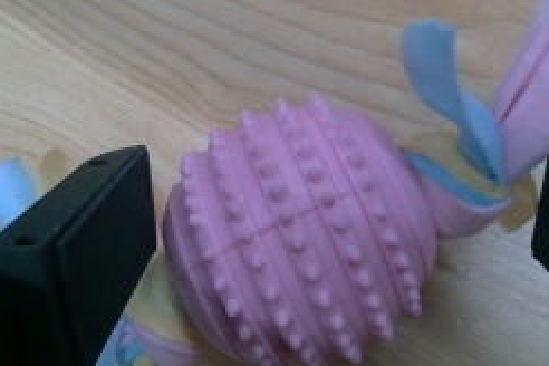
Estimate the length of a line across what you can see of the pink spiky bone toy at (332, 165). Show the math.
Real span ≈ 3.7 cm
Endpoints: (275, 110), (434, 263)
Span in the image = √((434 - 275)² + (263 - 110)²) = 221 px
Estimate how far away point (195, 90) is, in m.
0.155
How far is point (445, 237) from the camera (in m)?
0.091
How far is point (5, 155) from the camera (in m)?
0.150
